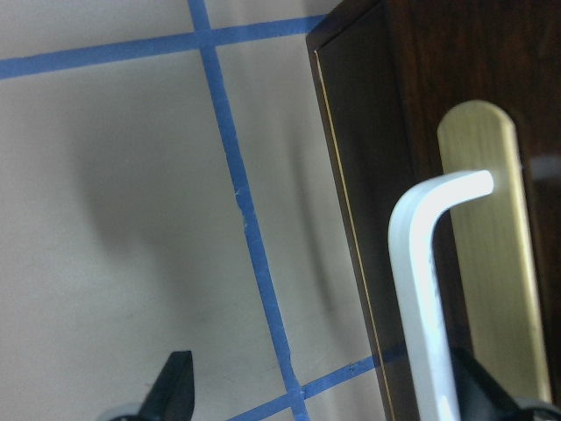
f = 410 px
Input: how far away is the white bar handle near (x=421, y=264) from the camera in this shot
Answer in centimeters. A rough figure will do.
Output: 13
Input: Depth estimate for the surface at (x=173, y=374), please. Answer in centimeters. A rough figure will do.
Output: 12
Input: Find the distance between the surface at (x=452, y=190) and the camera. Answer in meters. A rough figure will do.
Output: 0.14
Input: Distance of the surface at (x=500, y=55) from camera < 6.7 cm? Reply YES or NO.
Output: NO.
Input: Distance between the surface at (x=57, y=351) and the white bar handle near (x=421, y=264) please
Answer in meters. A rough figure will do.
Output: 0.22
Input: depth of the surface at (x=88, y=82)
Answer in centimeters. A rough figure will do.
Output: 23
